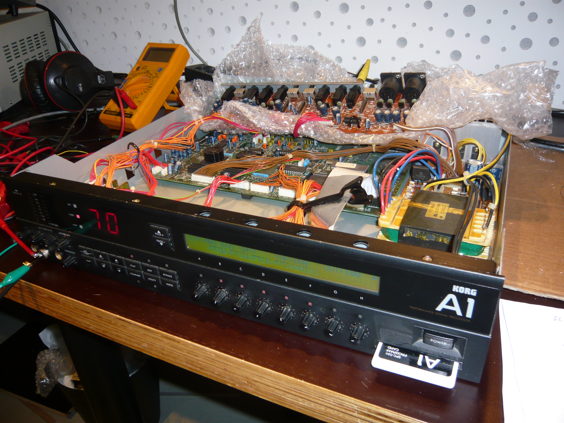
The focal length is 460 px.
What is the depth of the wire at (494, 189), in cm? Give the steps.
Opposite edges: (481, 169), (493, 209)
Physical span across the view ≈ 3.6 cm
Span in the image = √((493 - 481)² + (209 - 169)²) = 42 px
Depth = focal length · physical span / span in the image = 460 · 3.6 / 42 = 39.4 cm
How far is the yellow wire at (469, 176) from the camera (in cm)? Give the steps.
Opposite edges: (424, 189), (511, 136)
Physical span across the view ≈ 9.8 cm
Span in the image = √((511 - 424)² + (189 - 136)²) = 102 px
Depth = focal length · physical span / span in the image = 460 · 9.8 / 102 = 44.2 cm
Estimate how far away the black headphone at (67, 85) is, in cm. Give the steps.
Opposite edges: (20, 83), (114, 78)
Physical span across the view ≈ 17.7 cm
Span in the image = √((114 - 20)² + (83 - 78)²) = 94 px
Depth = focal length · physical span / span in the image = 460 · 17.7 / 94 = 86.6 cm
